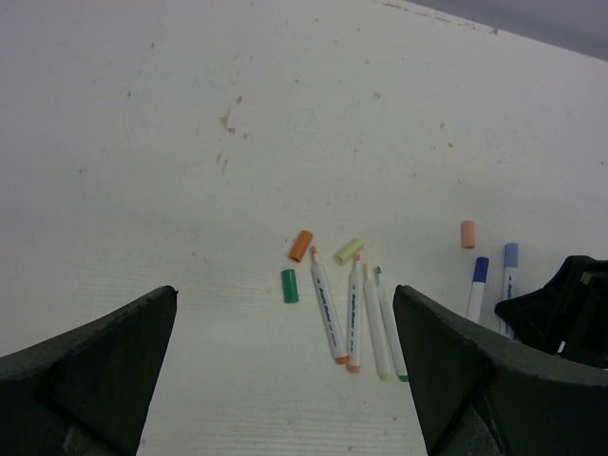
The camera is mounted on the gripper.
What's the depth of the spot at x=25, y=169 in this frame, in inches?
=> I'd say 12.5 in.
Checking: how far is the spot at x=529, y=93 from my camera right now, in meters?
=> 0.512 m from the camera.
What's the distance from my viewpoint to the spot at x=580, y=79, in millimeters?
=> I'd estimate 550 mm.
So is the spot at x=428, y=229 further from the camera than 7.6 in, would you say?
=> Yes.
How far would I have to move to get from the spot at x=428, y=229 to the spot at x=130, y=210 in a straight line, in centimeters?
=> About 30.3 cm, straight-line.
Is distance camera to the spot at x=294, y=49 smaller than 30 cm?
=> No.
